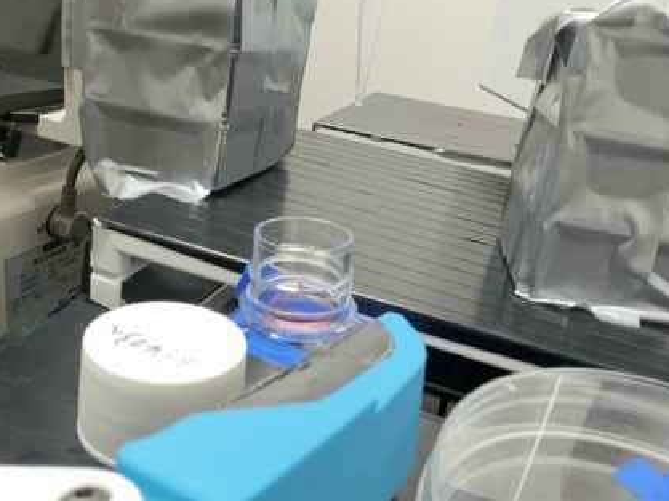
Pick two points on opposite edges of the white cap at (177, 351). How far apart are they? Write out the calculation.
Physical span ≈ 4.1 cm
Edge pixels: (77, 403), (234, 323)
Apparent span = √((234 - 77)² + (403 - 323)²) = 176 px
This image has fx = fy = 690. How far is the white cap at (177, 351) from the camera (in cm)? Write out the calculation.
Depth = focal length × physical span / apparent span = 690 × 4.1 / 176 = 16.1 cm
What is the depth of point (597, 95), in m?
0.26
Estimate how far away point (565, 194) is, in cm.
27.6
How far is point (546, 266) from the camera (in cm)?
28.7
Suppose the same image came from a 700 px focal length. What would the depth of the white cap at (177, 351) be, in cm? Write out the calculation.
Depth = focal length × physical span / apparent span = 700 × 4.1 / 176 = 16.3 cm
